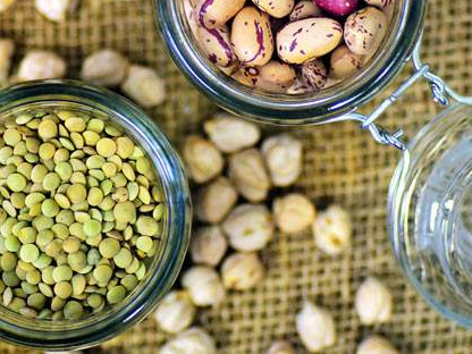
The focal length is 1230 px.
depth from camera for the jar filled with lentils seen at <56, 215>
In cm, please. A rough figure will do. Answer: 29 cm
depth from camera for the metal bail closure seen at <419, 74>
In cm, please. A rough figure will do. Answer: 28 cm
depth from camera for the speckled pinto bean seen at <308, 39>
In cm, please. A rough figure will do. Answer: 28 cm
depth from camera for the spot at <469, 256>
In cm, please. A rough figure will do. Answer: 31 cm
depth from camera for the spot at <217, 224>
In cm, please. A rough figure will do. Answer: 33 cm
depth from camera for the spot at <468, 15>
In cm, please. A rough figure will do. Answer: 33 cm
